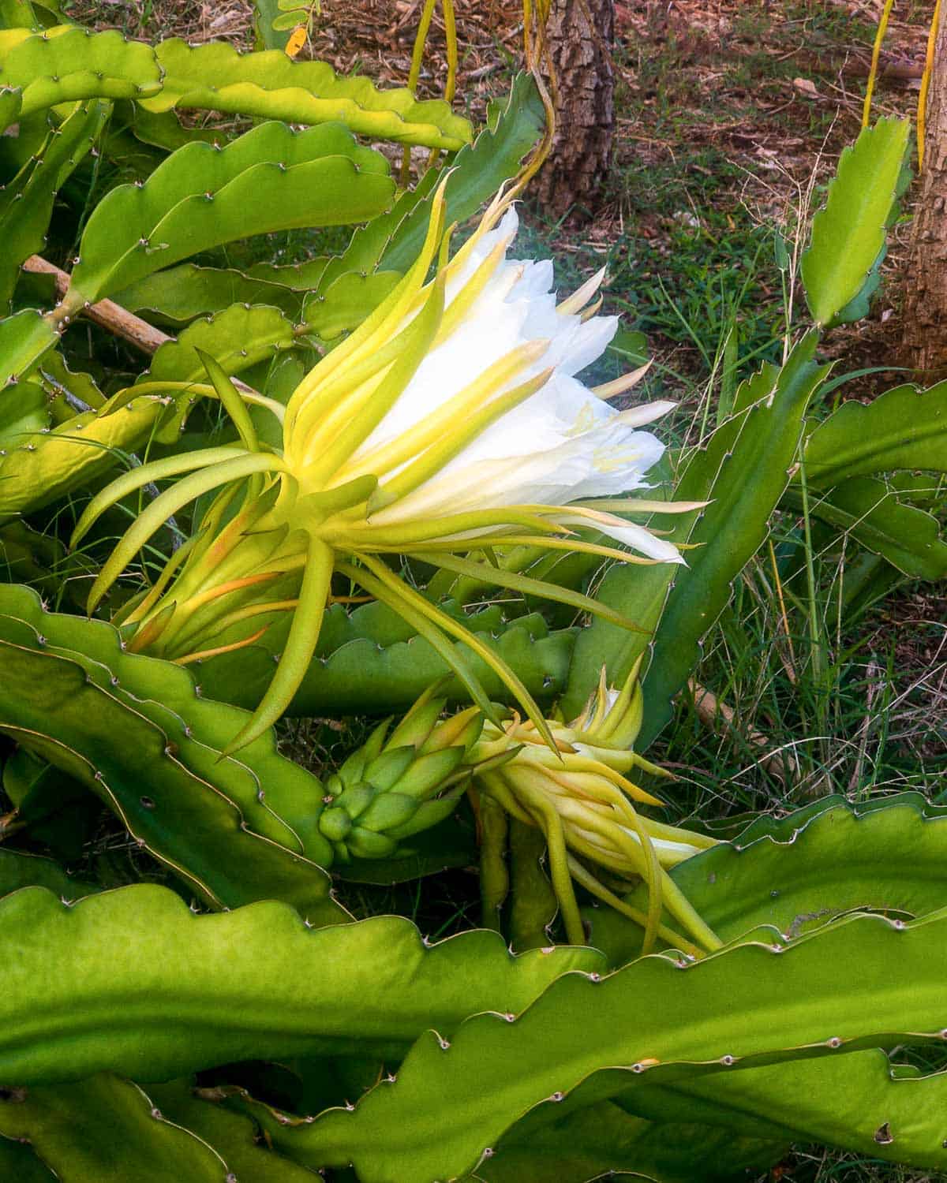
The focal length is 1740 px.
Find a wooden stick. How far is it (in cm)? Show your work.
Position in the image: (106, 311)
Edge pixels: (26, 260), (162, 345)
Apparent size = sqrt((162 - 26)**2 + (345 - 260)**2) = 160 px
Real size ~ 10.8 cm
Depth = focal length * real size / apparent size = 1740 * 10.8 / 160 = 117.5 cm
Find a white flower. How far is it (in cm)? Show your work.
Position in the image: (405, 471)
Edge pixels: (125, 622), (613, 334)
Apparent size = sqrt((613 - 125)**2 + (622 - 334)**2) = 567 px
Real size ~ 25.9 cm
Depth = focal length * real size / apparent size = 1740 * 25.9 / 567 = 79.5 cm
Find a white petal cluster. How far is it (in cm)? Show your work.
Position in the image: (542, 423)
Edge pixels: (459, 270), (649, 556)
Apparent size = sqrt((649 - 459)**2 + (556 - 270)**2) = 343 px
Real size ~ 15.6 cm
Depth = focal length * real size / apparent size = 1740 * 15.6 / 343 = 79.1 cm
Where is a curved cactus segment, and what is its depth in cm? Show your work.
Position in the image: (713, 543)
Edge pixels: (567, 714), (816, 341)
Apparent size = sqrt((816 - 567)**2 + (714 - 341)**2) = 448 px
Real size ~ 26.5 cm
Depth = focal length * real size / apparent size = 1740 * 26.5 / 448 = 102.9 cm
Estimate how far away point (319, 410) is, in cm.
79.5
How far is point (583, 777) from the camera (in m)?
0.876
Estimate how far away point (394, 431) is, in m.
0.788
